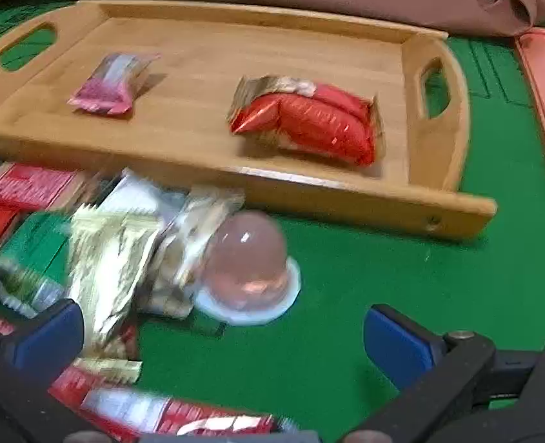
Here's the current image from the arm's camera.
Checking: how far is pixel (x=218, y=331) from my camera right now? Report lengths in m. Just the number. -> 0.203
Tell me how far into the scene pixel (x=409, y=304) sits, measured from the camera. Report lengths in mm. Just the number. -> 217
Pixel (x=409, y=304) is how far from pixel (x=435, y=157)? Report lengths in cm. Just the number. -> 9.1
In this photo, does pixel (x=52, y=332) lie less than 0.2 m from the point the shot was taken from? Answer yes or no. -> Yes.
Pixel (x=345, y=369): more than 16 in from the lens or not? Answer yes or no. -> No.
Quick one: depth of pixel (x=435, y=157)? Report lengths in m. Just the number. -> 0.260
